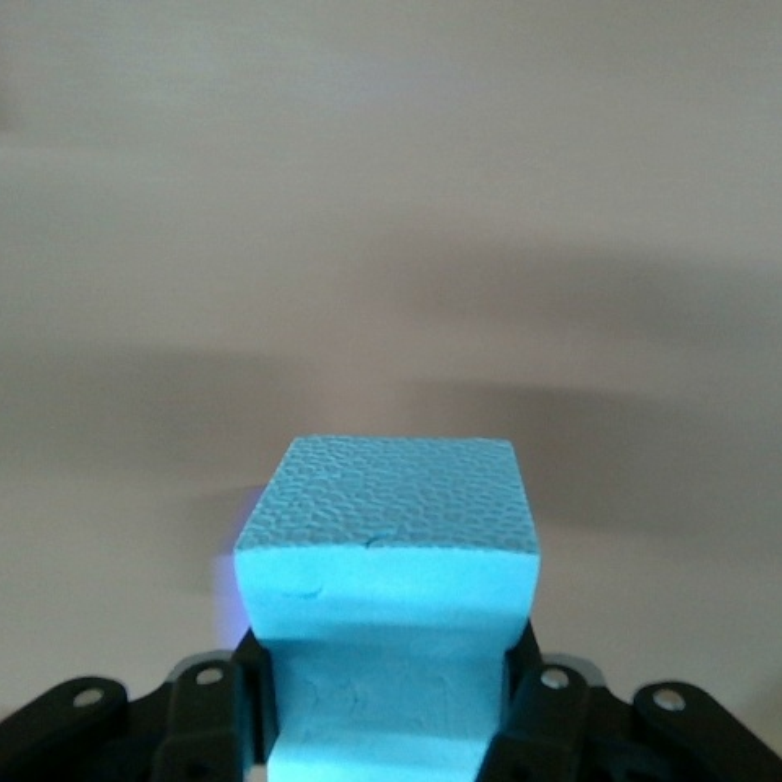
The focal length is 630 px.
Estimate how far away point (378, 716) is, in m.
0.133
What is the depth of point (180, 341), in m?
0.295
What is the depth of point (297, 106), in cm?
26.0
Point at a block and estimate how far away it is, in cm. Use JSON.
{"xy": [390, 549], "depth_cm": 12.2}
